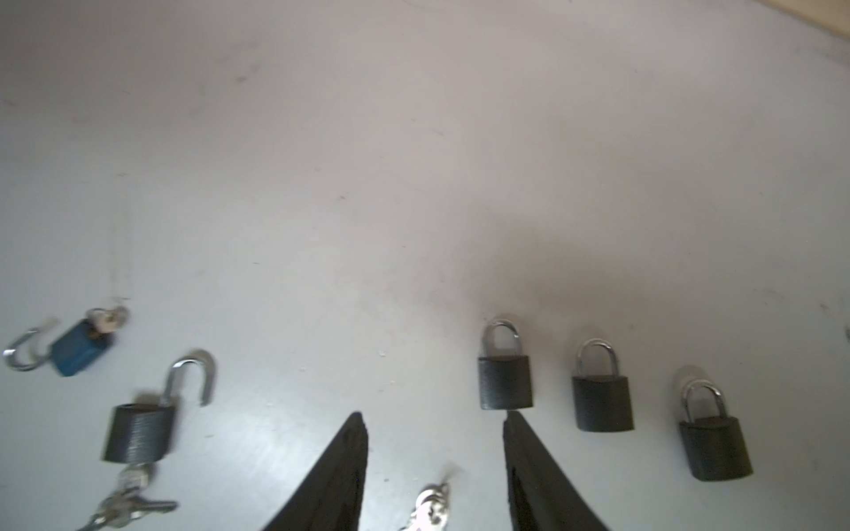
Sorting the black padlock at (600, 393) and the small blue padlock at (90, 341) by pixel x in descending order, which comes first, the black padlock at (600, 393) or the small blue padlock at (90, 341)?
the black padlock

Picture this frame reflected across its vertical center line. On which side of the small blue padlock at (90, 341), left or right, does the black padlock at (600, 393) land?
left

